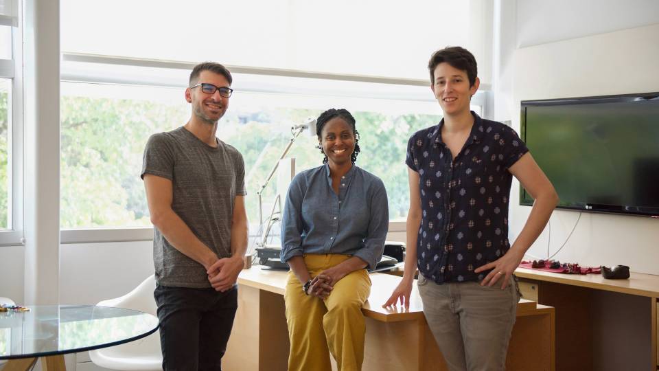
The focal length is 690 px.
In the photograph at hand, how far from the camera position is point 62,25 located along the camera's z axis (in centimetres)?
374

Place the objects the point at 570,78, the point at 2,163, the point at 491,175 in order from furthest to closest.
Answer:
the point at 570,78 > the point at 2,163 > the point at 491,175

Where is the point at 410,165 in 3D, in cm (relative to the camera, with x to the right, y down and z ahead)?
(27, -7, 233)

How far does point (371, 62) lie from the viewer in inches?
182

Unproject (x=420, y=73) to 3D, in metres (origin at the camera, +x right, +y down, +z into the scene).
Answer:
(0.63, -0.78, 4.79)

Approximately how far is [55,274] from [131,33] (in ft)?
4.68

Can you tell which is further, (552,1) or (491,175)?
(552,1)

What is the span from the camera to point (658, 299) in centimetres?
321

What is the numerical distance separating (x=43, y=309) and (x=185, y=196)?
78 centimetres

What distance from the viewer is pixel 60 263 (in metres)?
3.77

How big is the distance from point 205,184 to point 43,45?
158cm

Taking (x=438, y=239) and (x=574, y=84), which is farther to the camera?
(x=574, y=84)

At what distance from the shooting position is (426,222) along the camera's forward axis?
7.29 ft

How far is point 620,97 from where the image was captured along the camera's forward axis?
3.92m

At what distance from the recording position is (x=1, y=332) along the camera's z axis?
85.4 inches

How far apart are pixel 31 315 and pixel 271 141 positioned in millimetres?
2224

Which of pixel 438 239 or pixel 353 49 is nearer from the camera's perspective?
pixel 438 239

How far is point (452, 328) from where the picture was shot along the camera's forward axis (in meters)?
2.16

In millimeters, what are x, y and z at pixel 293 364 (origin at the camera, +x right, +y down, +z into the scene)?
(-140, 694, 2662)

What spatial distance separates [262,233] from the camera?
407 cm

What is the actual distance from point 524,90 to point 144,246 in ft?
8.73

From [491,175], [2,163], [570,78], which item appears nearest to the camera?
[491,175]

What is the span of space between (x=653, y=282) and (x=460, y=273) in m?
1.90
